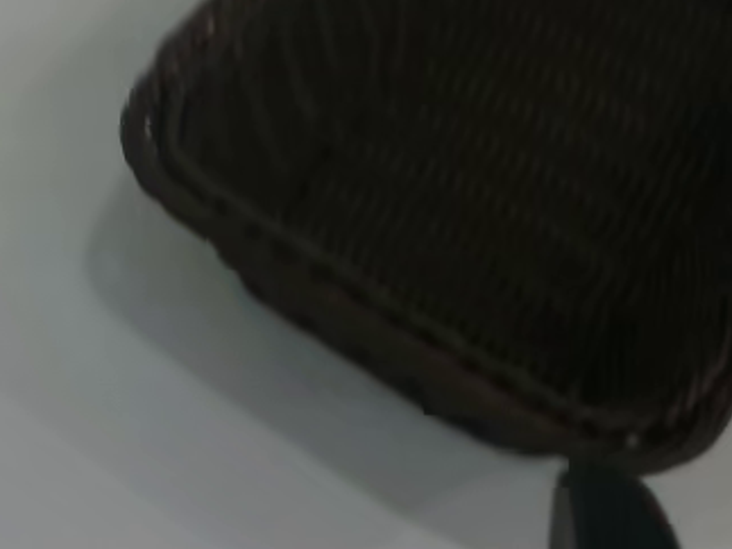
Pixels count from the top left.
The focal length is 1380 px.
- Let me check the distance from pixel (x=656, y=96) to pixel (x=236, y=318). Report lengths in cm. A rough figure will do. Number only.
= 18
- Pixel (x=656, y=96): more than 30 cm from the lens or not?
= Yes.
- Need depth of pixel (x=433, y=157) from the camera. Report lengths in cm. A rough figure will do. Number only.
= 52
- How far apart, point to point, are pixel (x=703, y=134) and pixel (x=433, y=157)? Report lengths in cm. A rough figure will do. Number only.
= 10
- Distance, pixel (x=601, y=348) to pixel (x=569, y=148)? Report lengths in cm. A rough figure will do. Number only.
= 8
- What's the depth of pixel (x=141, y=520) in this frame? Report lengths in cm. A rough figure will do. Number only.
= 45
